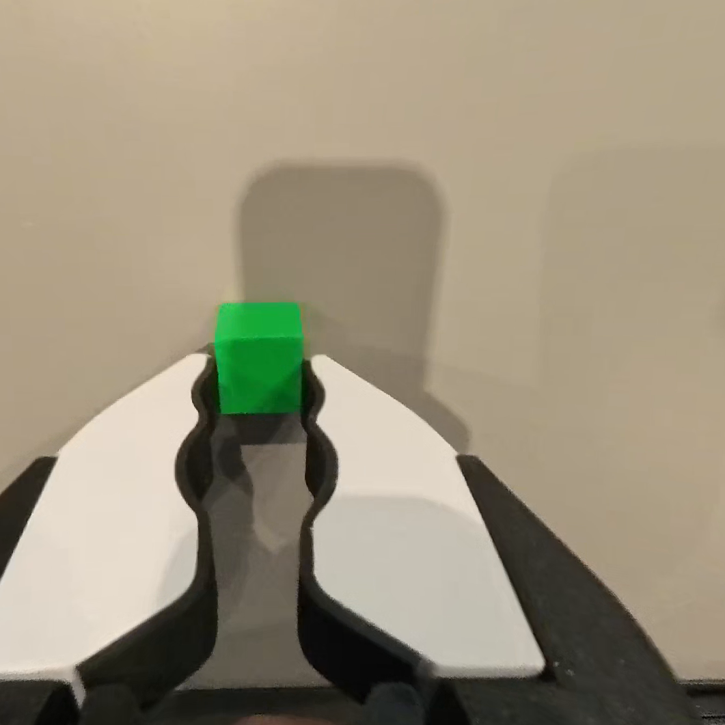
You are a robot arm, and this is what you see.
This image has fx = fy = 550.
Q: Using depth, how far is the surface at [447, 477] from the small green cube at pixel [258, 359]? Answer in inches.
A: 2.0
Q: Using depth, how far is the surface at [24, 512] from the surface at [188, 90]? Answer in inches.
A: 3.5
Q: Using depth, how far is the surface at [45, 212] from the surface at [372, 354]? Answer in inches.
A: 3.4
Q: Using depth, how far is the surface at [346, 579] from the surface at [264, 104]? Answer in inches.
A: 3.8
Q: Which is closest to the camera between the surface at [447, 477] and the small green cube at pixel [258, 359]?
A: surface at [447, 477]
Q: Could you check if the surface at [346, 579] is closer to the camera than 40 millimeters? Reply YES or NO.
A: NO
